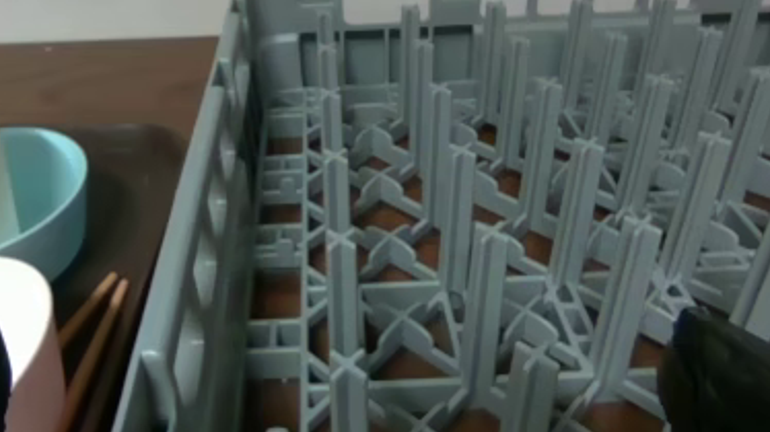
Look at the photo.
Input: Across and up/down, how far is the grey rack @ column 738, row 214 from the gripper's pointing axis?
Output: Right 214 mm / down 112 mm.
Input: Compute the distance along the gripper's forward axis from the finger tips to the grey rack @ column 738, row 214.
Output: 225 mm.
